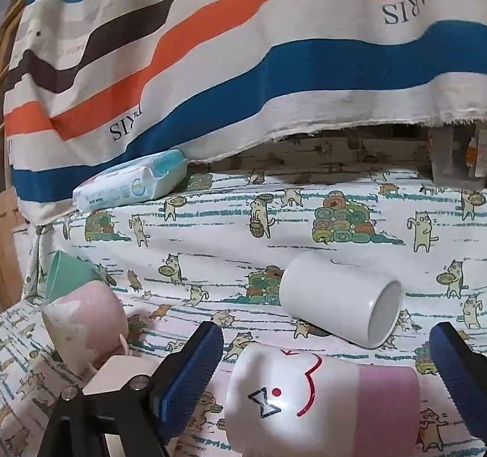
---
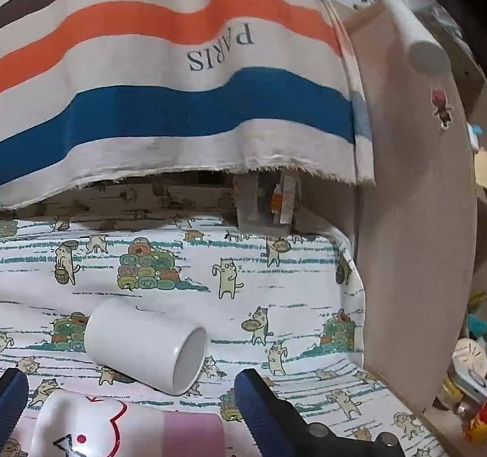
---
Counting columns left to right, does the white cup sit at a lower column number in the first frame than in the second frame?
No
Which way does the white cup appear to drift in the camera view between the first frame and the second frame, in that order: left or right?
Left
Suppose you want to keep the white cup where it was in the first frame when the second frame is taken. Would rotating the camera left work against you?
No
